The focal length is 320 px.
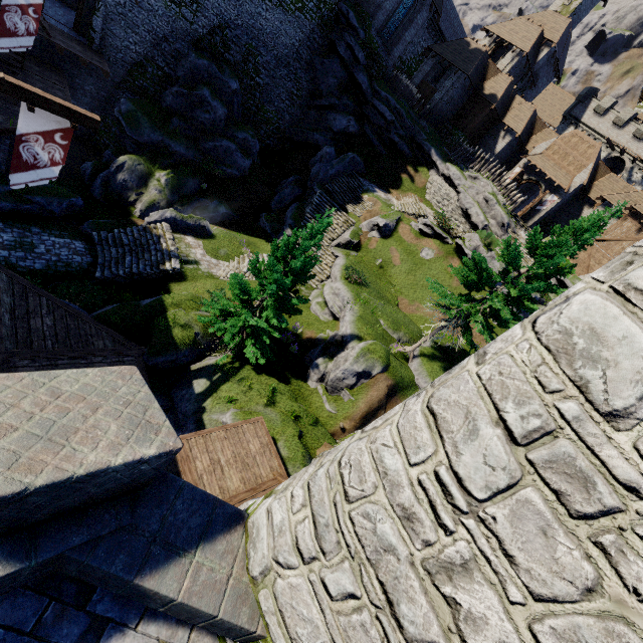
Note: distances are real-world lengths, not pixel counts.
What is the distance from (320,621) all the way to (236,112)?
108 ft

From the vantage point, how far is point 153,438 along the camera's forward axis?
2842 millimetres

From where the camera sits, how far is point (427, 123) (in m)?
36.8

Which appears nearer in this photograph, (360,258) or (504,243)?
(504,243)

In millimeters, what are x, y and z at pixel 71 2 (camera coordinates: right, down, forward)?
(-18176, -23223, 23406)

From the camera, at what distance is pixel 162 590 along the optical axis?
2.97 m

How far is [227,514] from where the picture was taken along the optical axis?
3.74 meters

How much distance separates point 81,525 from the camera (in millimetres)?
2893

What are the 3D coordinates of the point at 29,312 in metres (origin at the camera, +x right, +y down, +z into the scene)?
(-9.65, -0.28, 10.62)

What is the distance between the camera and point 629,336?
1.68 m

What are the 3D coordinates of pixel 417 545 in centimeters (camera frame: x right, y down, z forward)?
(68, 160, 229)

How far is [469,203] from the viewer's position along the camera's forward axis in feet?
101

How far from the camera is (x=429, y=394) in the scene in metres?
2.64

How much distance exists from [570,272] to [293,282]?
12.2m

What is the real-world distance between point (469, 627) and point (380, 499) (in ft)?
2.87

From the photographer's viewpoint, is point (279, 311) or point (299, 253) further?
point (279, 311)

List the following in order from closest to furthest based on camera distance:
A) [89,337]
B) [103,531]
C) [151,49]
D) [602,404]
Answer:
[602,404]
[103,531]
[89,337]
[151,49]

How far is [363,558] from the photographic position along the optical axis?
2576 mm

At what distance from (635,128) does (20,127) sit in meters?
60.5

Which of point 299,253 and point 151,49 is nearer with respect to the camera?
point 299,253

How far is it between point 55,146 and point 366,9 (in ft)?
103

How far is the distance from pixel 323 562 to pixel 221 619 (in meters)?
1.29

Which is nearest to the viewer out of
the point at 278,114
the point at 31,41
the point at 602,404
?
the point at 602,404
